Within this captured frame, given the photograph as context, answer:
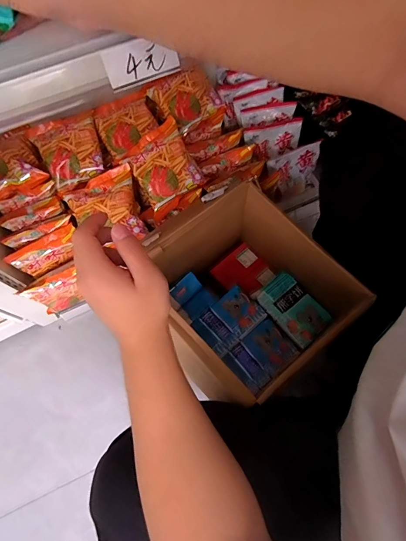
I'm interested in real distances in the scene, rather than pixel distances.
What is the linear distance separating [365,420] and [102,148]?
2.176 feet

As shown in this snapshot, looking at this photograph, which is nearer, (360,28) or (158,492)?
(360,28)

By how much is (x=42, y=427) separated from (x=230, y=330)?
20.28 inches

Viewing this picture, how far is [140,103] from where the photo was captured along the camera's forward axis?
0.706m

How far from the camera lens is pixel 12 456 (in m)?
0.763

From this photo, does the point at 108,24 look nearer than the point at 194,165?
Yes

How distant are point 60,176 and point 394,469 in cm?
68.6

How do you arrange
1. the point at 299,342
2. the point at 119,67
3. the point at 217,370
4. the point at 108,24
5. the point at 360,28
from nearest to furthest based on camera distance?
the point at 360,28 → the point at 108,24 → the point at 119,67 → the point at 217,370 → the point at 299,342

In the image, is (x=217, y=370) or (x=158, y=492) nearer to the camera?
(x=158, y=492)

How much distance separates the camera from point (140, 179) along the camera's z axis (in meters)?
0.655

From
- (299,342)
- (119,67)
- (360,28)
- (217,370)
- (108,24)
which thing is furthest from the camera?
(299,342)

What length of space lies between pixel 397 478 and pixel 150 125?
2.269 feet

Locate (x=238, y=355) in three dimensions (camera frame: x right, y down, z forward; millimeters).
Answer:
(65, 154, 616)

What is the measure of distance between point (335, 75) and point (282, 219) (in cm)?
28.9

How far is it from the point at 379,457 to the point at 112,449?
28.4 centimetres

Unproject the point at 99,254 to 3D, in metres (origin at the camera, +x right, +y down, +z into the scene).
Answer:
(-0.096, -0.015, 0.315)

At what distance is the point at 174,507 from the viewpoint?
0.950 ft

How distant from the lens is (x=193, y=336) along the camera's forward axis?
0.488 meters

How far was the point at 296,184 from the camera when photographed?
0.795m

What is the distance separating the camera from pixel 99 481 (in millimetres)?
384

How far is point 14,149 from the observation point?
66.7 cm

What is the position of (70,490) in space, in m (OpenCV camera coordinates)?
(-0.287, 0.477, 0.738)

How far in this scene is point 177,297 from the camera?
0.661 m
